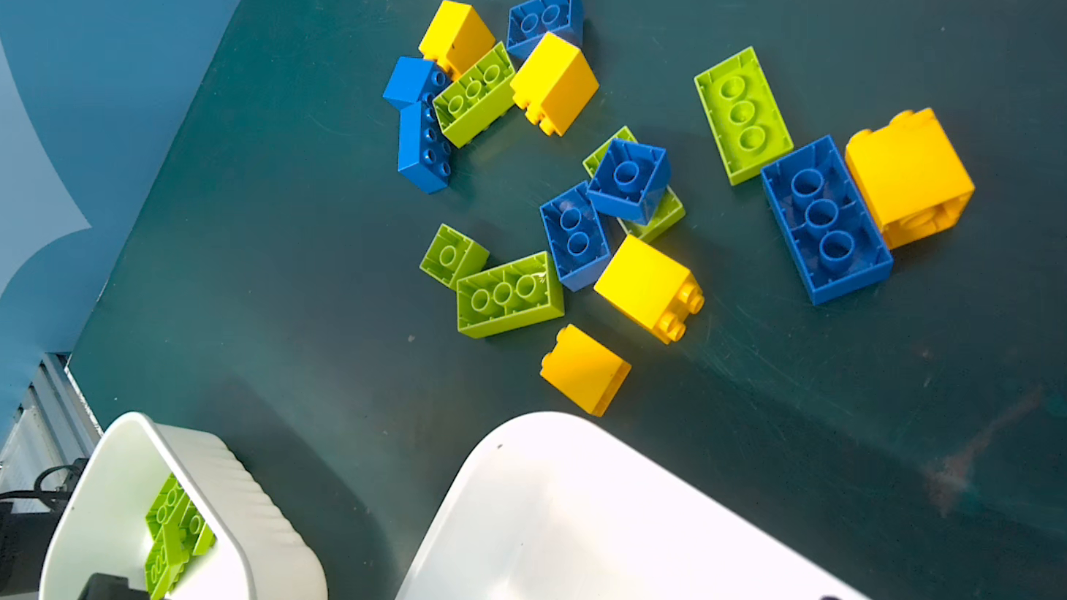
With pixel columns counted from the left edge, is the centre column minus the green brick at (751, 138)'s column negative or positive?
negative
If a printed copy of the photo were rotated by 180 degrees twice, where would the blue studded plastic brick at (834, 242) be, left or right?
right
